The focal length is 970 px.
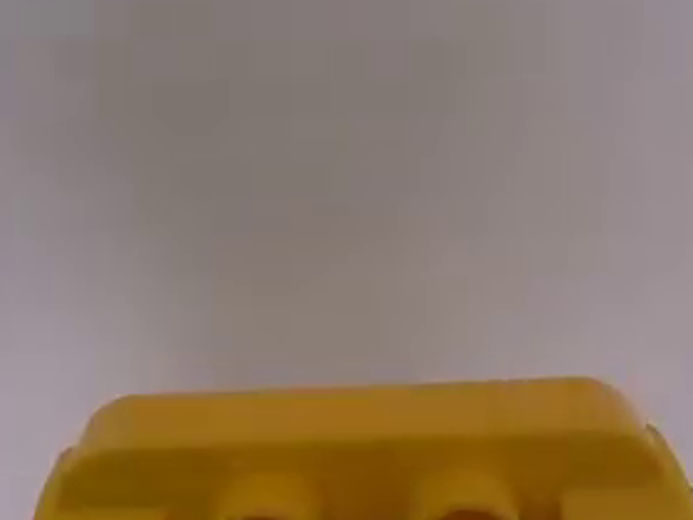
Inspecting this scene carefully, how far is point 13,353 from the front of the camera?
16.2cm

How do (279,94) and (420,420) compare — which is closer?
(420,420)

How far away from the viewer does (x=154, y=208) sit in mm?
156

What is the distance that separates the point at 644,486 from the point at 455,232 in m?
0.09

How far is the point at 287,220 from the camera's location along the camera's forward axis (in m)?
0.16

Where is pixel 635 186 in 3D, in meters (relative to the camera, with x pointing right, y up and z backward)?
(0.050, 0.013, -0.166)

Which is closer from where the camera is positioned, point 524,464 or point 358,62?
point 524,464

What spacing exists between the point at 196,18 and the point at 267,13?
0.01 metres

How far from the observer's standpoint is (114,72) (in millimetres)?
147

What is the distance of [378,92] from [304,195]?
0.02 meters

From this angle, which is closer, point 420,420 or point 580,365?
point 420,420

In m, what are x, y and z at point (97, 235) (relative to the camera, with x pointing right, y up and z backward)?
(-0.040, 0.004, -0.157)

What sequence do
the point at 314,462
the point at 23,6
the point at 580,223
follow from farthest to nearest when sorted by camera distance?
the point at 580,223, the point at 23,6, the point at 314,462

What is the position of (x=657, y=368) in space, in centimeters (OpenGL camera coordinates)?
(5.8, -2.0, -18.1)

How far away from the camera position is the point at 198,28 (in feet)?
0.48

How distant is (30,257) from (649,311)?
10.9 centimetres

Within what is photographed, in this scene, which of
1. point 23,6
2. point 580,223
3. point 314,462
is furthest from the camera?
point 580,223

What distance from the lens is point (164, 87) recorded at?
0.489 feet

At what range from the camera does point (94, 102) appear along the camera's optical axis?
0.15m

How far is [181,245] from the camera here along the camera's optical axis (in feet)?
0.52

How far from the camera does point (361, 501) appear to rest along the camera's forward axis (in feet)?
0.28

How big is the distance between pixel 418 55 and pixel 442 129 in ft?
0.04
